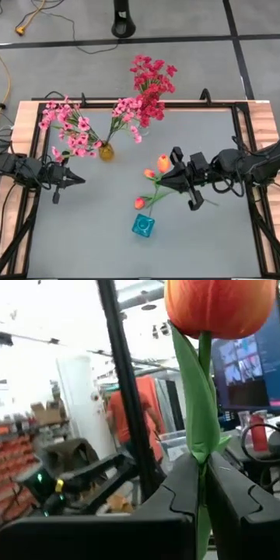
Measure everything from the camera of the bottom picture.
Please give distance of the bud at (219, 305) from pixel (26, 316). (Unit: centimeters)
About 418.2 centimeters

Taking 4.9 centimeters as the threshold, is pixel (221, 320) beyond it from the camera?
Yes

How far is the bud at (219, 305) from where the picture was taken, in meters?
About 0.086 meters

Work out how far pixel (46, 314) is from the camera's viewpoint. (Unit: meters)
About 3.739 meters

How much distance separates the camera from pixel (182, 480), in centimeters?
About 7.5 centimeters

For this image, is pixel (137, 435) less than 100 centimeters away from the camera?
Yes

